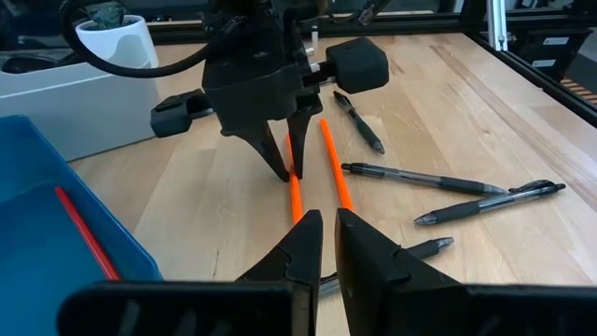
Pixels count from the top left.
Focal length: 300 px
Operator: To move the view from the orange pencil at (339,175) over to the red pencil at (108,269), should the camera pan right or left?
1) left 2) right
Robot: 1
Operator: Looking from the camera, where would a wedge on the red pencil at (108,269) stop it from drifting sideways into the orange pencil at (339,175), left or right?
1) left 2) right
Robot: 2
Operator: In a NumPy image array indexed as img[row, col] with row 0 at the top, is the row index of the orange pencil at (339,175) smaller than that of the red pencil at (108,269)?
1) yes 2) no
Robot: 1
